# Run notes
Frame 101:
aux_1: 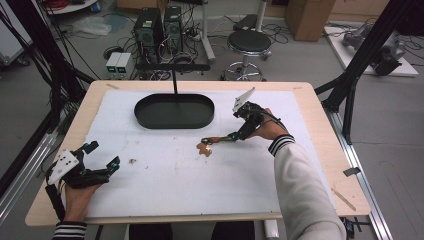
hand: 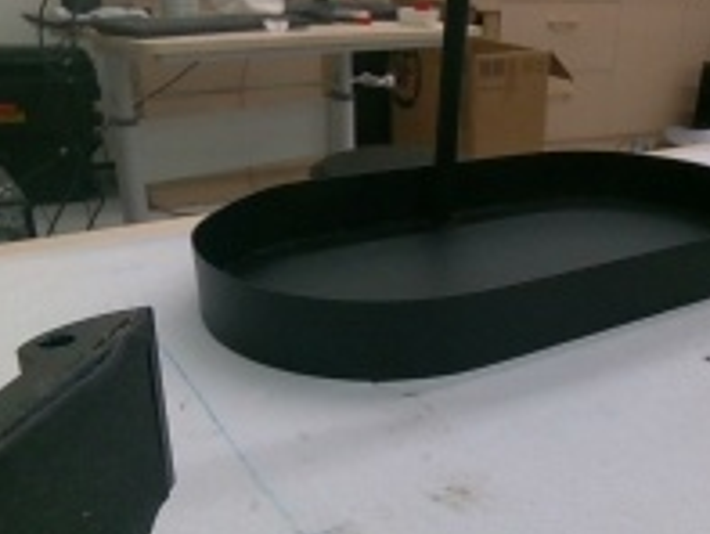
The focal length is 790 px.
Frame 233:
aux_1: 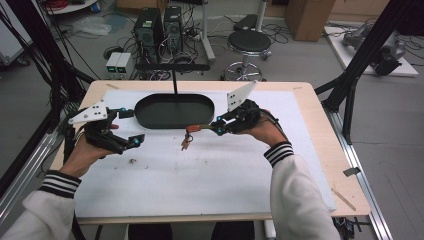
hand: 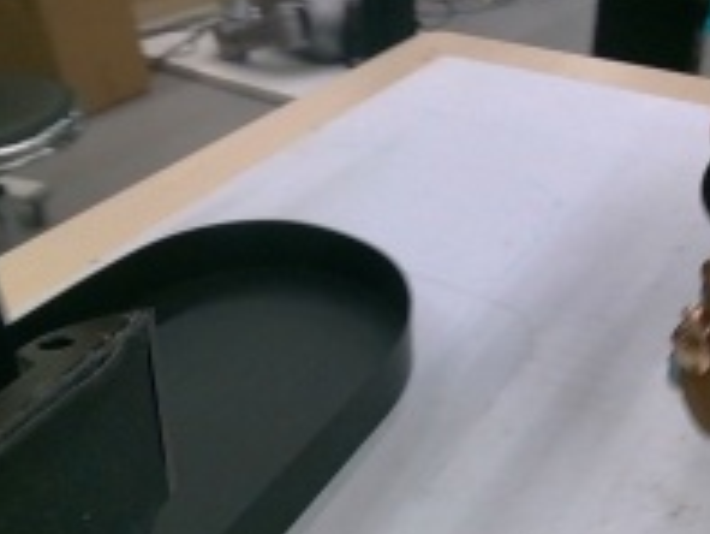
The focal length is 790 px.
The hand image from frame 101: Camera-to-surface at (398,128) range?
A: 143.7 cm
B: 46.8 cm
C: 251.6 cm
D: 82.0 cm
C
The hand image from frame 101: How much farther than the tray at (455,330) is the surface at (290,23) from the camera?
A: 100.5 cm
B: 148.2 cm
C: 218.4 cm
B
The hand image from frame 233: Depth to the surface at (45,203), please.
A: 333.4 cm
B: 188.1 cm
B
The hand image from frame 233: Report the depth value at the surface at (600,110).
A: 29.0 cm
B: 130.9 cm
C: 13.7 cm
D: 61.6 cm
D
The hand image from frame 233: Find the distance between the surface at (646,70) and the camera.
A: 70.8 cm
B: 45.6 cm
A
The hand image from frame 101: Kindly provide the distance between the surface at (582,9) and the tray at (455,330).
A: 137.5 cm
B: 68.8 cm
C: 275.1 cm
C
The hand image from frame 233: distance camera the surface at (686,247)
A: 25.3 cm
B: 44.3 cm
B
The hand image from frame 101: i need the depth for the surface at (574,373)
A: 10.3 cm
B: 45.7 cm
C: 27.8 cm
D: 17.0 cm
C
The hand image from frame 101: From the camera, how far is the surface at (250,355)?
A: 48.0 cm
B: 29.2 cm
B
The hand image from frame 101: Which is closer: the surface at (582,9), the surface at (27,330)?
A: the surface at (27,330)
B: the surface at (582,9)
A
